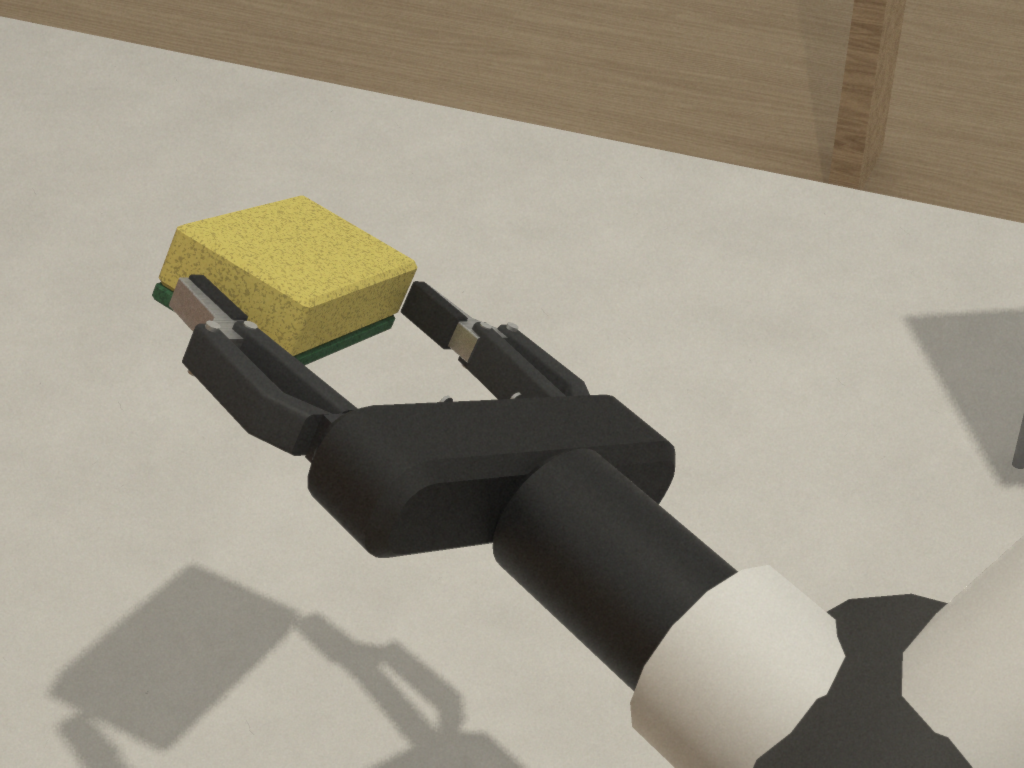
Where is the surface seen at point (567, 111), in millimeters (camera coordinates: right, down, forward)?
(97, -476, 3026)

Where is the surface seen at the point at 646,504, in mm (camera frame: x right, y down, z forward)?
(40, 36, 515)

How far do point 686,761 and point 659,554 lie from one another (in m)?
0.059

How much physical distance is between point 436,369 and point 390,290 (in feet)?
1.207

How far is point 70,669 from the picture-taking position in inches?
31.44

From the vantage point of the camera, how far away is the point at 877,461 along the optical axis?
3.060ft

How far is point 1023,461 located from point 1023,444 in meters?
0.012

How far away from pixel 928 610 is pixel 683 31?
2931 millimetres

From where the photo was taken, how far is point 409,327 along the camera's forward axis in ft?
3.377

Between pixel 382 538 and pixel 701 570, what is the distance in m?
0.092

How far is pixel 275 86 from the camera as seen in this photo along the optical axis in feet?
4.207

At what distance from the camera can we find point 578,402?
1.899 feet

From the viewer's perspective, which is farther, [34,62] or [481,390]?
[34,62]

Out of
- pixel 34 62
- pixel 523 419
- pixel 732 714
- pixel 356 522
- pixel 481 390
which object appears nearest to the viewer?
pixel 732 714

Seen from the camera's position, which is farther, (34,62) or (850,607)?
(34,62)

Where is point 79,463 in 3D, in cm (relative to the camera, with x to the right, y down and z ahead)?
(-23.0, 4.2, 92.1)

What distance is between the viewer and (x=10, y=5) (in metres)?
3.348

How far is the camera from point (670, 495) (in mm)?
907

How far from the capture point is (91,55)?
132.0cm

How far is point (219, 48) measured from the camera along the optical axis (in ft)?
10.525

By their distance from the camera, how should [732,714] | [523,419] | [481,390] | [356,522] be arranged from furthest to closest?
[481,390]
[523,419]
[356,522]
[732,714]

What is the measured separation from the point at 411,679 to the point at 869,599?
1.167 ft
